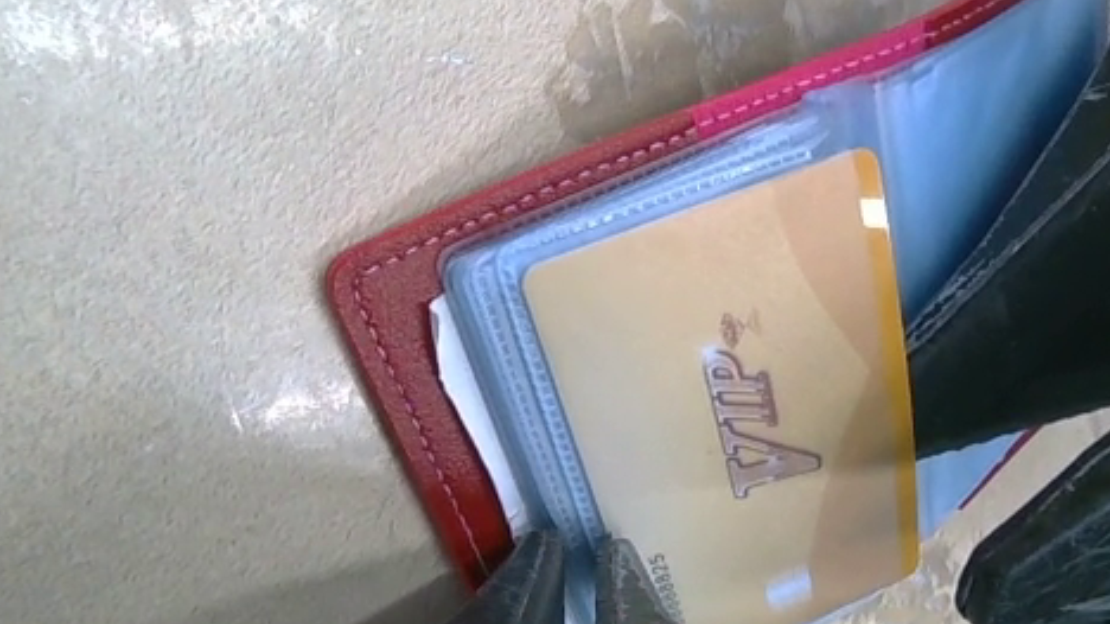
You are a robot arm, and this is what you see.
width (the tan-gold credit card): 2.1 in
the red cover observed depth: 4.8 in
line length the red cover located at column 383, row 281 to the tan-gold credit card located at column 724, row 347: 2.0 in
